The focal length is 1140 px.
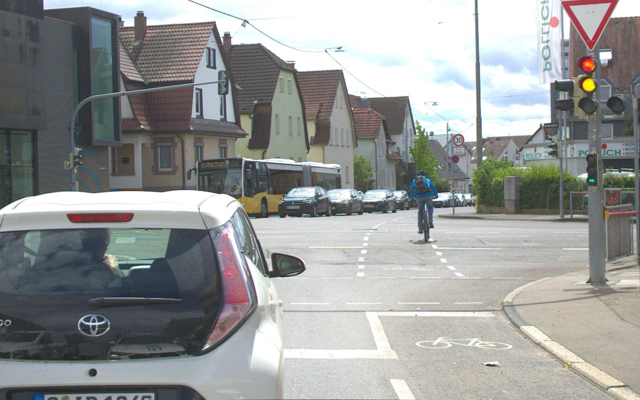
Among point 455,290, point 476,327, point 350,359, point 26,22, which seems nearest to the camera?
point 350,359

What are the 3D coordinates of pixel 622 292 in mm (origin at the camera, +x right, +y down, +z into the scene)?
(3922, 1239, 14696)

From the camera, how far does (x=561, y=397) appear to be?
27.2 ft

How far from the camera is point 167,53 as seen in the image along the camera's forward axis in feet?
212

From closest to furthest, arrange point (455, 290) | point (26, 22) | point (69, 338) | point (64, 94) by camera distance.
point (69, 338) → point (455, 290) → point (26, 22) → point (64, 94)

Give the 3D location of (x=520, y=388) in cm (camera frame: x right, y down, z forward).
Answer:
(154, 145, 867)

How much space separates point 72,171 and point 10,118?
6.22 meters

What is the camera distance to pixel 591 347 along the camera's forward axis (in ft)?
34.3

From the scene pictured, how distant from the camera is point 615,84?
7888cm

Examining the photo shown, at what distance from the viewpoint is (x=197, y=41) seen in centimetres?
6480

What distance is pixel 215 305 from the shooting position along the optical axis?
4.94 meters

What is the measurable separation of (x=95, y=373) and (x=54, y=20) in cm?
4584

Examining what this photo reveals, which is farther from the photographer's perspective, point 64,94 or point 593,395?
point 64,94

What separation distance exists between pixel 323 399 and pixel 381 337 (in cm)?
327

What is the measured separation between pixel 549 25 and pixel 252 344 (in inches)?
1996

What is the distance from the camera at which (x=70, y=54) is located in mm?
49689

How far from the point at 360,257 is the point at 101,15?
31787 mm

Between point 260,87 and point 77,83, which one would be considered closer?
point 77,83

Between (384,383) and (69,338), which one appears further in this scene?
(384,383)

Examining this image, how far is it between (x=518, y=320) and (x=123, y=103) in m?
43.5

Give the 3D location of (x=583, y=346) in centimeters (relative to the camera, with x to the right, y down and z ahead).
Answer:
(245, 138, 1054)

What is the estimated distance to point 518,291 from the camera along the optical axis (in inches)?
646

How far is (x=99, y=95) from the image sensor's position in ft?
170
